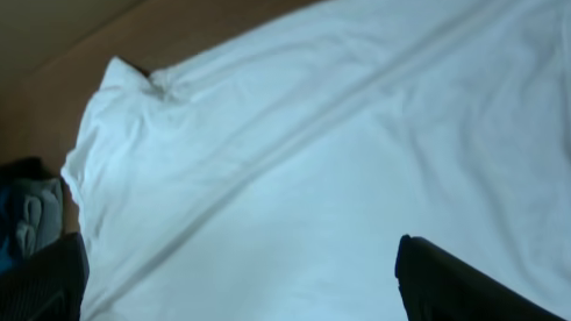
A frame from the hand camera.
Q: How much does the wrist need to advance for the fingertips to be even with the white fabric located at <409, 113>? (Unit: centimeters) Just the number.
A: 24.8
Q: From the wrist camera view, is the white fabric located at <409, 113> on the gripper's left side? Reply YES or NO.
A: NO
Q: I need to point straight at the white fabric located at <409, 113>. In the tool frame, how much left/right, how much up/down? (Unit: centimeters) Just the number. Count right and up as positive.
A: [14.7, -7.4]
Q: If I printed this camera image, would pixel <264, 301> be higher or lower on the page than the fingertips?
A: lower
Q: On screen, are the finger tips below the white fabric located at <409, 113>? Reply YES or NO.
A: YES
